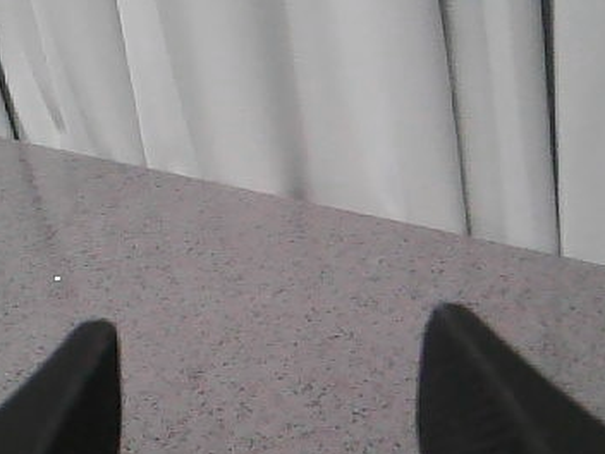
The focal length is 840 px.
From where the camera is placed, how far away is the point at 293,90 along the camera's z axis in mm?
766

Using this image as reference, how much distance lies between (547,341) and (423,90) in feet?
0.69

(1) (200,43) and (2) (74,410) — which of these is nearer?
(2) (74,410)

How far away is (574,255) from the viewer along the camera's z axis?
0.65 meters

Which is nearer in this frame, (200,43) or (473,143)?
(473,143)

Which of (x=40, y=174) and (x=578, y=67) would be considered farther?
(x=40, y=174)

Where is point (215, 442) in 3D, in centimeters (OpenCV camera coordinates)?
(-5.2, 12.9, 52.1)

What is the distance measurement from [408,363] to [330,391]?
55 mm

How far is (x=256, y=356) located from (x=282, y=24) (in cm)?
30.8

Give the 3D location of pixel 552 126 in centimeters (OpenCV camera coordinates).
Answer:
(18.3, -7.4, 61.9)

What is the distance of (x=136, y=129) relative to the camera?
87.9cm

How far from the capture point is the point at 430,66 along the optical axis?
2.125ft

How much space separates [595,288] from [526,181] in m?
0.09

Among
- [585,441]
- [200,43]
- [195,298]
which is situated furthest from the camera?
[200,43]

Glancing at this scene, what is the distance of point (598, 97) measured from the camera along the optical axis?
576mm

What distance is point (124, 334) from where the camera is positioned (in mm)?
631

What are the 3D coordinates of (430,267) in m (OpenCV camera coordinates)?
(0.099, 0.031, 0.661)

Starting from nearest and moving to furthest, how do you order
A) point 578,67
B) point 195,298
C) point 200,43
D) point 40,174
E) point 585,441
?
point 585,441, point 578,67, point 195,298, point 200,43, point 40,174

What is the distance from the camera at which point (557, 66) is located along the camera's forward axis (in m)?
0.58

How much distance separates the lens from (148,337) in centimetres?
62.3

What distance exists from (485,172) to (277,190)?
0.21 meters

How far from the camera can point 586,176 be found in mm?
610

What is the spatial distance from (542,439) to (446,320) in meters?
0.03
